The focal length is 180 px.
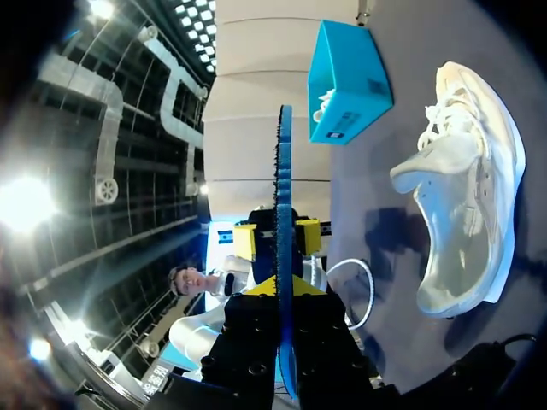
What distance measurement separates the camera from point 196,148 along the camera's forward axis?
5885 mm

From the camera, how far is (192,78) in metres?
4.502

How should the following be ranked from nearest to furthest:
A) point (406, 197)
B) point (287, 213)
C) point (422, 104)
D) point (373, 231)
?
point (287, 213) < point (422, 104) < point (406, 197) < point (373, 231)

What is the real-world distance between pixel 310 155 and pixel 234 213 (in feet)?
3.556

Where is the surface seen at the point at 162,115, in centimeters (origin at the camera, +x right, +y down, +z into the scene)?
(-373.0, -287.1, 396.9)

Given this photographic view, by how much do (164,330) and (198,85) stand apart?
896.6 cm

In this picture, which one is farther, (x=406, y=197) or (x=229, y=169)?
(x=229, y=169)

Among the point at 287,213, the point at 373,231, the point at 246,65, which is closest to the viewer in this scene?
the point at 287,213

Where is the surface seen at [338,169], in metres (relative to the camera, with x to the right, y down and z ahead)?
(0.230, -0.178, 0.754)

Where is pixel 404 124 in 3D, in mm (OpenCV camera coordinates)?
(240, -173, 275)

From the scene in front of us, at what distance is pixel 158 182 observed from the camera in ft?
14.692

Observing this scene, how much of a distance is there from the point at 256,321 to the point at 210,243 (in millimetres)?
1948

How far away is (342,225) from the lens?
70.7 cm

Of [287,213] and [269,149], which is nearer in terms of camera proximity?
[287,213]

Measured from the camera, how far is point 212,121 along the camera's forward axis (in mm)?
1663

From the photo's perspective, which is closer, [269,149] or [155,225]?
[269,149]

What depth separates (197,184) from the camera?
6117mm

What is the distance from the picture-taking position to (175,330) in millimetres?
335

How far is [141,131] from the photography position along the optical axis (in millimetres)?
3384

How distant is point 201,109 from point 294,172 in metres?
6.024

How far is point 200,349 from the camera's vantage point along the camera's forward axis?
293mm

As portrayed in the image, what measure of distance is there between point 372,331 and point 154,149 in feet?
19.377

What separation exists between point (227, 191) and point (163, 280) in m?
5.219
